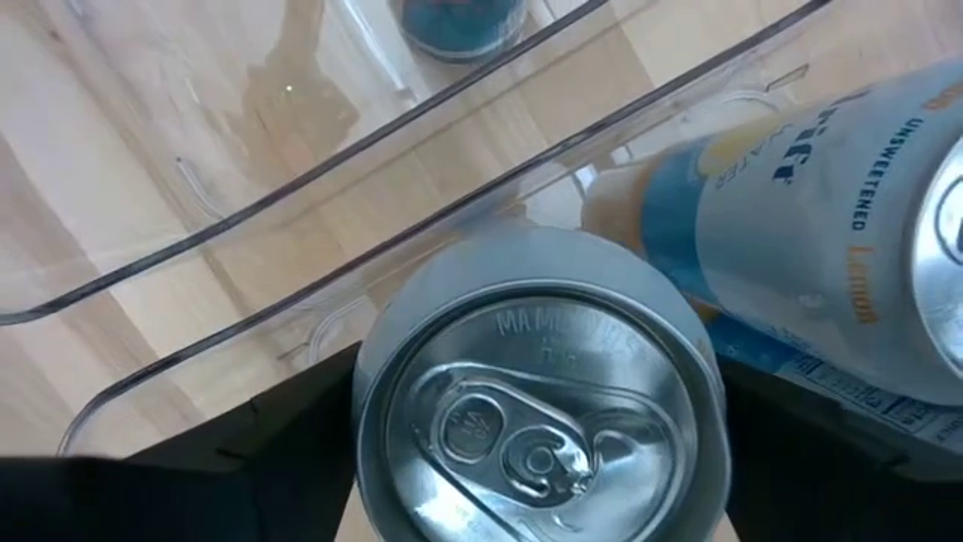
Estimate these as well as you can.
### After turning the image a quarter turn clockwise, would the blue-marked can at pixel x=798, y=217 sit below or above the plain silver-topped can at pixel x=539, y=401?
below

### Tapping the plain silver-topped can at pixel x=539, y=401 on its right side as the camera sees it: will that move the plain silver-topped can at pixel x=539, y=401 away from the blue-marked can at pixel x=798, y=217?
yes

